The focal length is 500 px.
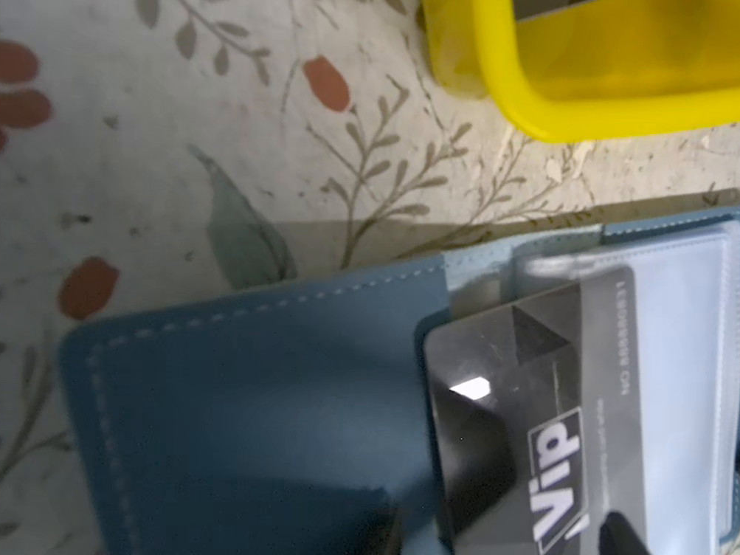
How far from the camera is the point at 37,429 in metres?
0.093

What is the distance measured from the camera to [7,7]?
0.082m

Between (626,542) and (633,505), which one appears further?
(633,505)

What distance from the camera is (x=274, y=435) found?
9.3 cm

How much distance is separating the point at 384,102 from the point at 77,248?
54 mm

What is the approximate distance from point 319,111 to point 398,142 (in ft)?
0.050

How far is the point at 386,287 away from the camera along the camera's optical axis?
0.314ft

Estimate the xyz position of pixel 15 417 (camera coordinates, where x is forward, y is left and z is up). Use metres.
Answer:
(0.092, 0.051, -0.020)

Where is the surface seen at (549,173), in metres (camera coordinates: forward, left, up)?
(0.107, -0.041, 0.022)

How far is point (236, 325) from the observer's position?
0.292 ft

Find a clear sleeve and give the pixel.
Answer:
(676, 392)

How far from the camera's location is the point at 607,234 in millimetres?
107

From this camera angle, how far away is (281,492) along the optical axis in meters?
0.095

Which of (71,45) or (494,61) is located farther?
(71,45)

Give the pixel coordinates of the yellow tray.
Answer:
(670,109)

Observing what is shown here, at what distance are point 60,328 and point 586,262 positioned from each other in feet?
0.312

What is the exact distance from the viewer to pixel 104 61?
85 mm

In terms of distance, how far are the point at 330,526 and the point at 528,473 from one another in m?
0.042
